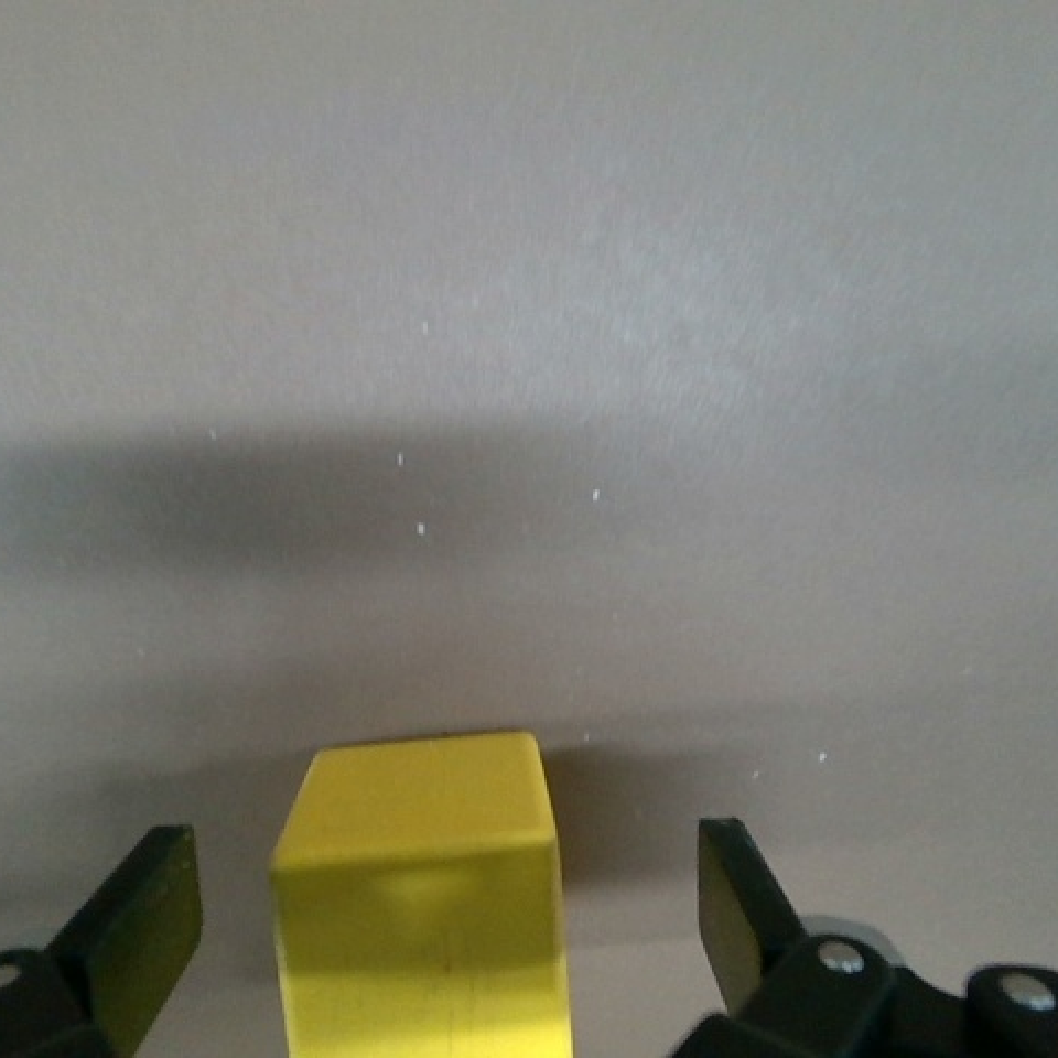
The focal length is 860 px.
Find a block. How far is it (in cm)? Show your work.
Location: (424, 891)
Edges: (274, 911), (560, 893)
Size in the image = sqrt((560 - 274)^2 + (911 - 893)^2) = 287 px
Real size: about 4.8 cm
Depth = focal length * real size / size in the image = 860 * 4.8 / 287 = 14.4 cm
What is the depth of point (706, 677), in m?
0.189
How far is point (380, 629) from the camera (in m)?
0.185
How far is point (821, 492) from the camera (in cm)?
18.5
